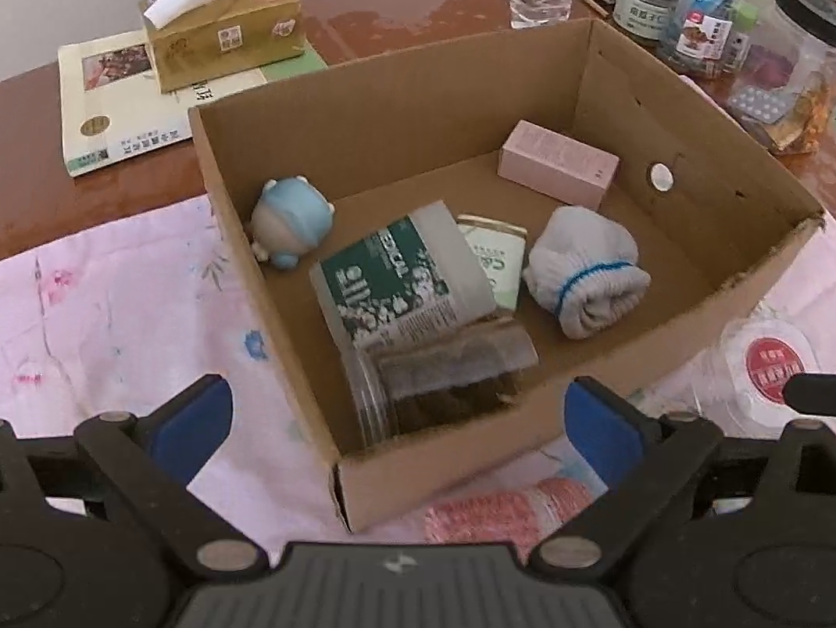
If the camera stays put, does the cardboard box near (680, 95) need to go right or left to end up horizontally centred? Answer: left
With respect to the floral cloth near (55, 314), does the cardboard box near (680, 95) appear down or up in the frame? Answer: up
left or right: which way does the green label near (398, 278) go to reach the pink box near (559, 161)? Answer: right
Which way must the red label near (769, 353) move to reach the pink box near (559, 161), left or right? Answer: left
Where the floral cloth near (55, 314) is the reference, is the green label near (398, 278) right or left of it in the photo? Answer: right
